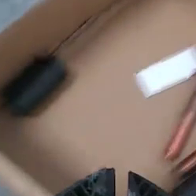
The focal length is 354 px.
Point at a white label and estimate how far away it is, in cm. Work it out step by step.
Location: (169, 71)
Edge pixels: (164, 59), (176, 85)
Size in the image = √((176 - 164)² + (85 - 59)²) = 29 px
Actual size ≈ 2.0 cm
Depth = focal length · actual size / size in the image = 354 · 2.0 / 29 = 24.4 cm
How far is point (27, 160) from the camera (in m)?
0.20
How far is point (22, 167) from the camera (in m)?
0.20
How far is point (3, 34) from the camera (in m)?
0.15
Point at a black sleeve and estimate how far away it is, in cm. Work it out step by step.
Location: (34, 83)
Edge pixels: (8, 108), (60, 60)
Size in the image = √((60 - 8)² + (108 - 60)²) = 71 px
Actual size ≈ 3.9 cm
Depth = focal length · actual size / size in the image = 354 · 3.9 / 71 = 19.4 cm
